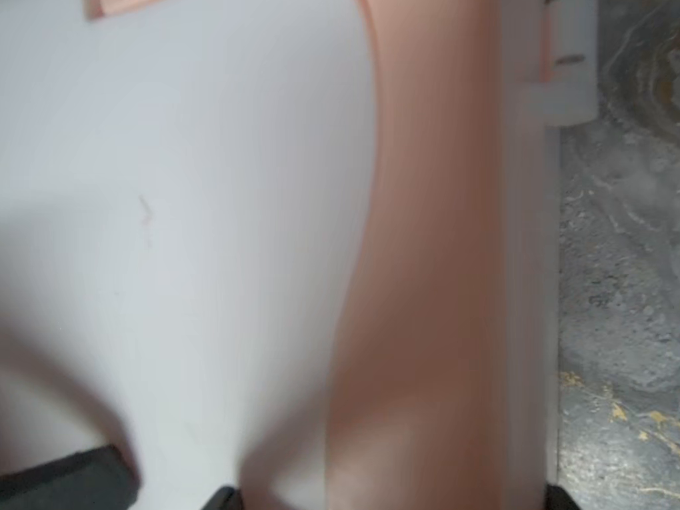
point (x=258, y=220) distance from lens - 8 cm
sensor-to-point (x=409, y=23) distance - 6 cm
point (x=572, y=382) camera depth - 20 cm
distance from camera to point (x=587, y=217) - 18 cm
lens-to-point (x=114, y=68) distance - 9 cm
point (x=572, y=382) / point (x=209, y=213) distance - 18 cm
